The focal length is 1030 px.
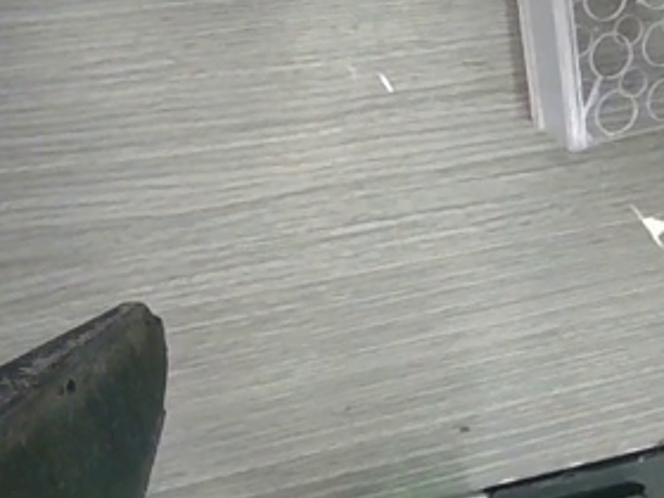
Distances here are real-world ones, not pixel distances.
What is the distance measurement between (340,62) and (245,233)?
65 millimetres

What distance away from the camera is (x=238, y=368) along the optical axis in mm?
368

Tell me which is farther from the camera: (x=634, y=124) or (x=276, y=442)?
(x=276, y=442)

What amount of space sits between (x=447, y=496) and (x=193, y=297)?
133mm

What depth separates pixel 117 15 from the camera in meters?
0.32

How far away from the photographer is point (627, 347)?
398 mm

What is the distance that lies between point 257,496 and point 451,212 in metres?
0.13

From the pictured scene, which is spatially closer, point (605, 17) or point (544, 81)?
point (605, 17)

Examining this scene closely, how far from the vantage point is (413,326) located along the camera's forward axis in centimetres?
37.6

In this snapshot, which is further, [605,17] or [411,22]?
[411,22]

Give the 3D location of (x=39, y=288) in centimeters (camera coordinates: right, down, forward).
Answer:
(-9.2, 1.2, 34.4)

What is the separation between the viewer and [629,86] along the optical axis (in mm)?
323

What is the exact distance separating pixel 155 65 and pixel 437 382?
0.15m

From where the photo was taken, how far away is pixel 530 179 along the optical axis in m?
0.36

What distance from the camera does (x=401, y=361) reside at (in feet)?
1.25

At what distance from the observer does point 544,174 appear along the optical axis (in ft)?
1.19

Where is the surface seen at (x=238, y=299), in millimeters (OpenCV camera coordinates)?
(-30, 17, 359)

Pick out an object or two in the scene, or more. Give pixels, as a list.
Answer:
- clear rack (603, 29)
